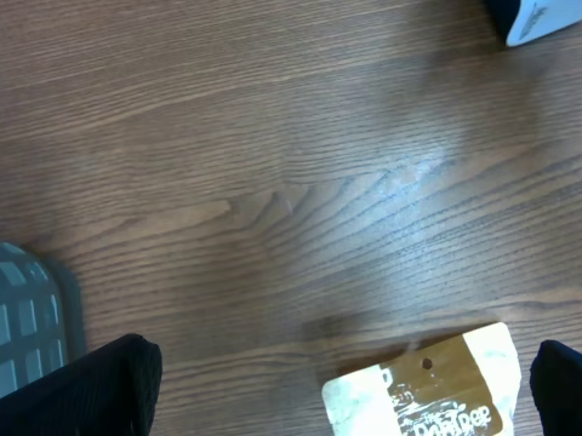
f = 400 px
[request] Looking at the fingertips, which is closer: the grey basket @ column 18, row 333 or the packet @ column 439, row 393?
[reply] the packet
